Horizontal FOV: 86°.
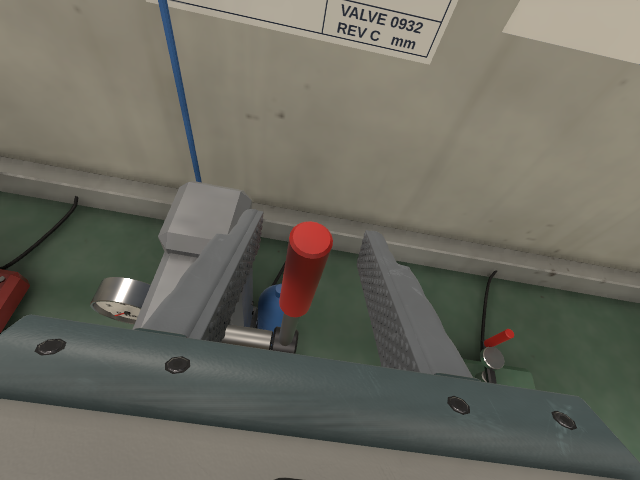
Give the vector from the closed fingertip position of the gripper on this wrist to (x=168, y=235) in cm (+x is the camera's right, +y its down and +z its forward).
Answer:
(-14.3, -0.4, 12.7)

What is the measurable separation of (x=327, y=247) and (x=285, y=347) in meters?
0.191

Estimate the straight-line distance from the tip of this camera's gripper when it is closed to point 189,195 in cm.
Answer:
20.7

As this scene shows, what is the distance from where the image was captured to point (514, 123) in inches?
23.14

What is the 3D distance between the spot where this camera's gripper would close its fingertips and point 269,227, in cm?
64.4

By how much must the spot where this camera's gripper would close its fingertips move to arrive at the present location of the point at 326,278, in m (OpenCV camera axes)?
(0.021, 0.096, 0.643)

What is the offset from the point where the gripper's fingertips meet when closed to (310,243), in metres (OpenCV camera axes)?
(0.000, 0.003, -0.026)

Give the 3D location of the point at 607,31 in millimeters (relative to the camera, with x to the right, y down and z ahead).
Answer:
(383, -278, 458)

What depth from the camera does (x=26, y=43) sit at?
559mm

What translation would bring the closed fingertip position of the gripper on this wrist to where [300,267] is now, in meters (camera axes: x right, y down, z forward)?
(-0.006, 0.016, -0.018)

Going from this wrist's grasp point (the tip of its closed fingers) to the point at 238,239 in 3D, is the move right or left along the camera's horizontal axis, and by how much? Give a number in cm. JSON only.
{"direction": "left", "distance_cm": 3.2}

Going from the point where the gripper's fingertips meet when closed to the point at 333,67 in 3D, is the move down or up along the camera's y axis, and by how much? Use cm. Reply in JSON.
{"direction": "up", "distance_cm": 27.0}

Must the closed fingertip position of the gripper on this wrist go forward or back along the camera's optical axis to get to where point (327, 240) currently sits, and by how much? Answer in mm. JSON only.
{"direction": "back", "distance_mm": 23}

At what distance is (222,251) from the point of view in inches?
5.54

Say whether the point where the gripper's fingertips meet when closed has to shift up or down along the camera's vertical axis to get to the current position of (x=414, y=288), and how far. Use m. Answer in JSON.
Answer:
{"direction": "down", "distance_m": 0.021}

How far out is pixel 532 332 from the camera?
863mm

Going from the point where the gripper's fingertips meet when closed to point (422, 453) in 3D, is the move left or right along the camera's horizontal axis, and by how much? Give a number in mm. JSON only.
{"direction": "right", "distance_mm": 24}

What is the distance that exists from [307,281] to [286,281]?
0.018 m

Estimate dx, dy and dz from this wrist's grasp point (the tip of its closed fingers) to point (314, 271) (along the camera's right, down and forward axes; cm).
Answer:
(0.2, 1.9, -1.4)
